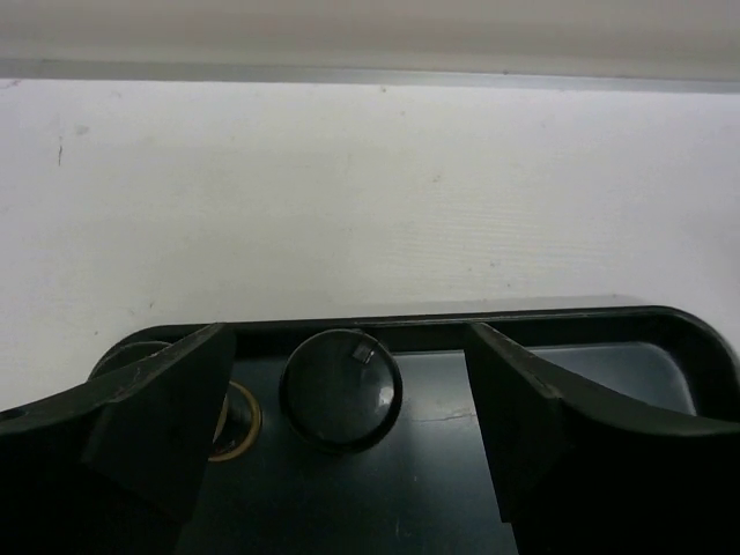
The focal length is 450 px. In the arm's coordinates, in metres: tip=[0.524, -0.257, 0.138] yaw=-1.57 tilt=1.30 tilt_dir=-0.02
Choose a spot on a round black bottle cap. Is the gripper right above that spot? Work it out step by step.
Round black bottle cap: pixel (341, 389)
Spot straight below the gripper: (346, 338)
Error right in the picture ≈ -0.001 m
Error up in the picture ≈ -0.017 m
Picture right, in the arm's axes = (cos(yaw), sin(yaw)) = (cos(-1.57), sin(-1.57)) = (0.001, -1.000)
Picture up, in the arm's axes = (-sin(yaw), cos(yaw)) = (1.000, 0.001)
Move = error right · picture right + error up · picture up = -0.001 · (0.001, -1.000) + (-0.017) · (1.000, 0.001) = (-0.017, 0.001) m
Target = tip + move = (0.524, -0.257) + (-0.017, 0.001) = (0.507, -0.256) m
Length of the move = √((-0.017)² + 0.001²) = 0.017 m
Lined up (within 0.02 m)? 0.017 < 0.02, so yes
